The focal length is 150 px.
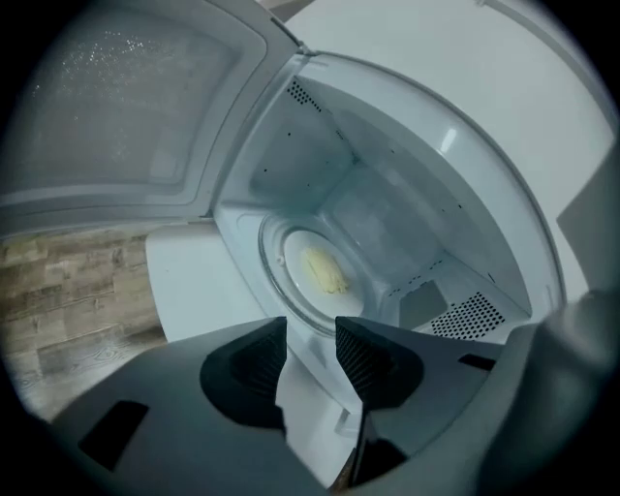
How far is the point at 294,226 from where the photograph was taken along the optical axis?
25.1 centimetres

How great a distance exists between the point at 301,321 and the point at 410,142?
17.8cm

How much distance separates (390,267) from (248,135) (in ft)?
1.186

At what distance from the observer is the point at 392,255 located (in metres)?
0.314

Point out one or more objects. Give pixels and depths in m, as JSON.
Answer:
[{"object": "plate", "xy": [308, 276], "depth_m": 0.185}]

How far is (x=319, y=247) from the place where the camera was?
0.242 meters

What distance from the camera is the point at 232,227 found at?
168 millimetres

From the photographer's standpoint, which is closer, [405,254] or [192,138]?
[192,138]

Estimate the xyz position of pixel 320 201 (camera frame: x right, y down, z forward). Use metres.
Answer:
(0.021, -0.107, 0.345)

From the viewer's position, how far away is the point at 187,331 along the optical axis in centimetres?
10.6

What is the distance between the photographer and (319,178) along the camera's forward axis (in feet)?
0.891

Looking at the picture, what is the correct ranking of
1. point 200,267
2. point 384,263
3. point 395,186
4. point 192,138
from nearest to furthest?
point 192,138
point 200,267
point 395,186
point 384,263

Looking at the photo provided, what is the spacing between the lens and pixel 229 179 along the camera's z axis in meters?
0.151

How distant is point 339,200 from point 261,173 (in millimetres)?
222

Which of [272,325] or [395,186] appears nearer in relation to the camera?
[272,325]

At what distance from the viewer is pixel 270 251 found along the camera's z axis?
0.584 feet

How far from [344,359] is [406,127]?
0.154 metres

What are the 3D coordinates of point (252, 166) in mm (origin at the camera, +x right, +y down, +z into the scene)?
(-71, -97, 157)
